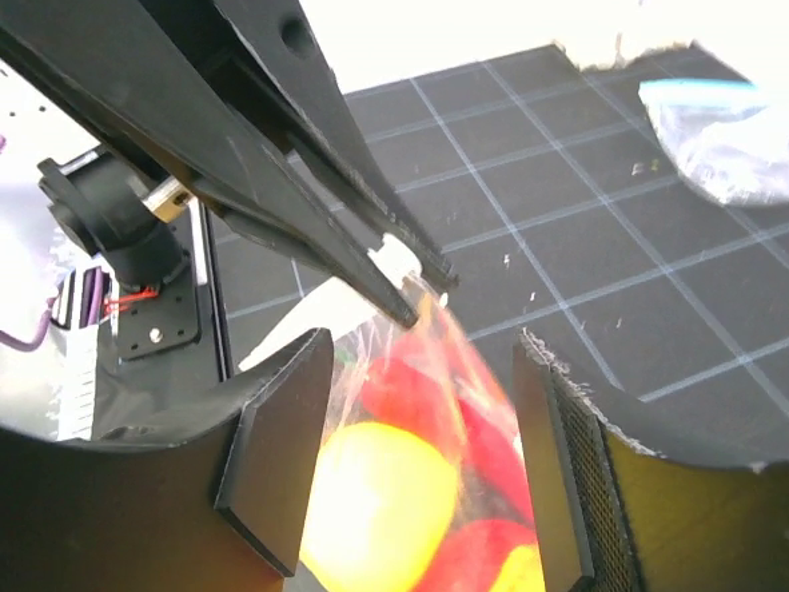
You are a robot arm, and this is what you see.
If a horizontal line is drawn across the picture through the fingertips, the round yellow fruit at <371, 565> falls below it.
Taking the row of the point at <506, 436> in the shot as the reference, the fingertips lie above it.
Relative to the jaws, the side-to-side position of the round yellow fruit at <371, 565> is 21 mm left.
